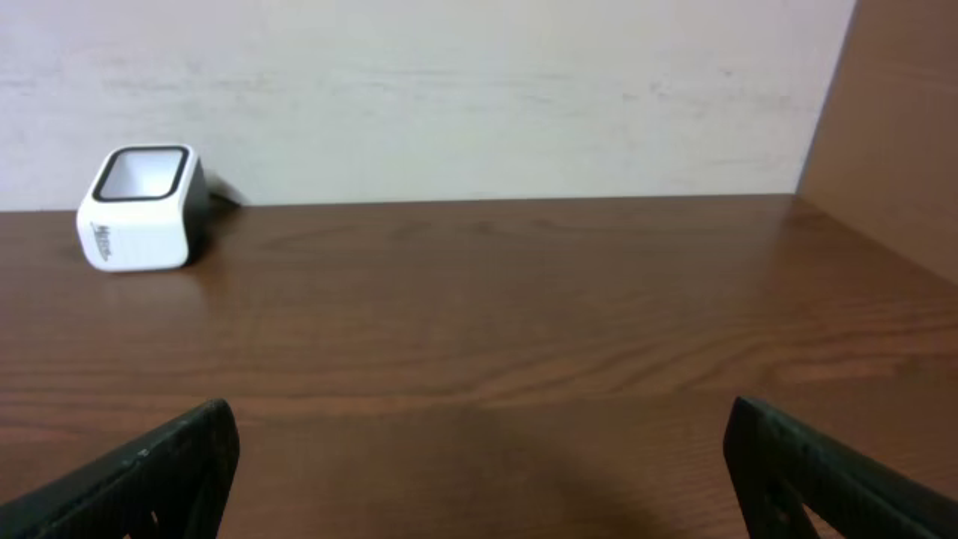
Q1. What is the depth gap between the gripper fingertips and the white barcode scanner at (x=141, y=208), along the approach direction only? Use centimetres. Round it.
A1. 33

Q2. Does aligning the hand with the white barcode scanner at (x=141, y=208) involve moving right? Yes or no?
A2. No

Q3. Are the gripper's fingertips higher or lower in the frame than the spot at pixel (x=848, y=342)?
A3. Lower

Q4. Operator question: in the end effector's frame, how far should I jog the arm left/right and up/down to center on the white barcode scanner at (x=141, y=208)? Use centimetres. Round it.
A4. left 29, then down 6

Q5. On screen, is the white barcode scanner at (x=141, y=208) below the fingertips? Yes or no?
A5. No

